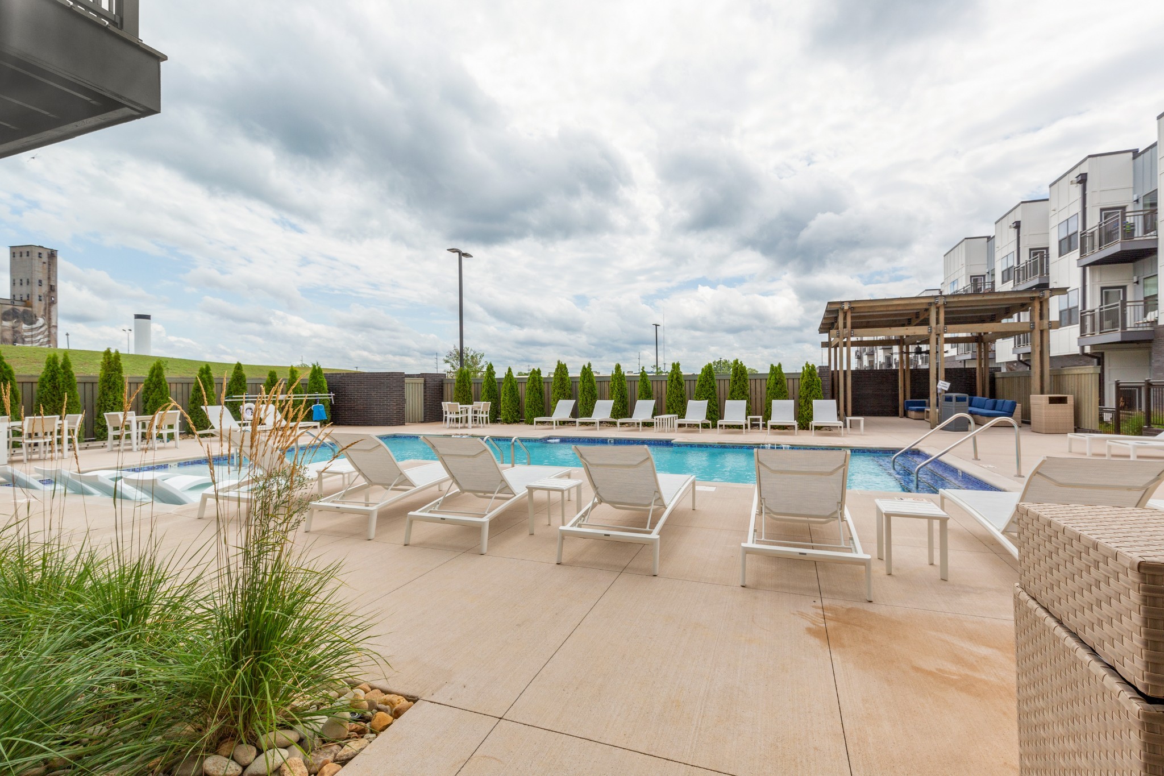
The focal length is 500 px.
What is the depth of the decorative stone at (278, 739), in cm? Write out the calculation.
Opposite edges: (257, 741), (300, 736)
Physical span: about 15.3 cm
Span in pixels = sqrt((300 - 257)^2 + (741 - 736)^2) = 43 px
Distance = focal length * physical span / span in pixels = 500 * 15.3 / 43 = 177.9 cm
